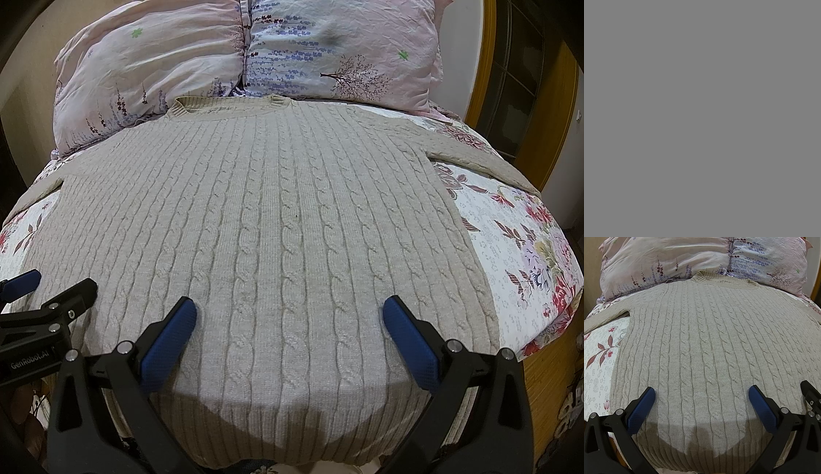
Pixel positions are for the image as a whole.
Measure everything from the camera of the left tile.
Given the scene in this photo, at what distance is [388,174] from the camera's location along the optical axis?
18.6 centimetres

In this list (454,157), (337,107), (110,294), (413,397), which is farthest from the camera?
(337,107)

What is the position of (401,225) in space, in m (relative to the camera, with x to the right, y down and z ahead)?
(0.077, -0.008, 0.145)

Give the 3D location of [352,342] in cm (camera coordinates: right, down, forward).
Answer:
(2.8, 4.9, 9.4)

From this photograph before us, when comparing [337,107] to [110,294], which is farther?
[337,107]

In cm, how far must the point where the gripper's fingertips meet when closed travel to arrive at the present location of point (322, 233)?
4.4

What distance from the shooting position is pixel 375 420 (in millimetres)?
70

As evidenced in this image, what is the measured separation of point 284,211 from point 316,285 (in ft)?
0.189

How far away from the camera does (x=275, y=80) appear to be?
0.346m

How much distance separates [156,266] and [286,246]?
0.081 metres

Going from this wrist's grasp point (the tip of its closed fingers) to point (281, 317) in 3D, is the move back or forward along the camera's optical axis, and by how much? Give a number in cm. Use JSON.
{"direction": "back", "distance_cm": 2.7}

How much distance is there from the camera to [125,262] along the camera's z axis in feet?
0.384

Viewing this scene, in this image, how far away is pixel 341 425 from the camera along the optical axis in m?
0.070

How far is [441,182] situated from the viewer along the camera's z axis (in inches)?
7.21

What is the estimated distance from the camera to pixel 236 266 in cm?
12.1

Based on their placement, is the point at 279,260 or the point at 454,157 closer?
the point at 279,260

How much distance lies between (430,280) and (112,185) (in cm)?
28.9

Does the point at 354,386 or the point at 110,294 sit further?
the point at 110,294

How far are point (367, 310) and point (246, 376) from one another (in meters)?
0.066

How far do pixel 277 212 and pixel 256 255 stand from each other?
0.037m

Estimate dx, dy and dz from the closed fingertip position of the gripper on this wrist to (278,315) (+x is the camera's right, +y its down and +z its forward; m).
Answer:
(-0.007, 0.001, -0.026)

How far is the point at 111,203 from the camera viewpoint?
156 millimetres

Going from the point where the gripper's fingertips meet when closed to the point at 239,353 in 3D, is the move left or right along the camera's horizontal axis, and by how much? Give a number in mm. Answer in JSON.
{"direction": "left", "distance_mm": 24}

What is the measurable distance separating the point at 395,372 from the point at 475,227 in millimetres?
185

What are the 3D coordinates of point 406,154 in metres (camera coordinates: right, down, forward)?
(0.129, -0.093, 0.215)

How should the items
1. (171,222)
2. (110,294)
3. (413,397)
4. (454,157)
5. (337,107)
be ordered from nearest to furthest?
(413,397), (110,294), (171,222), (454,157), (337,107)

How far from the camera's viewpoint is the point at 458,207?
194mm
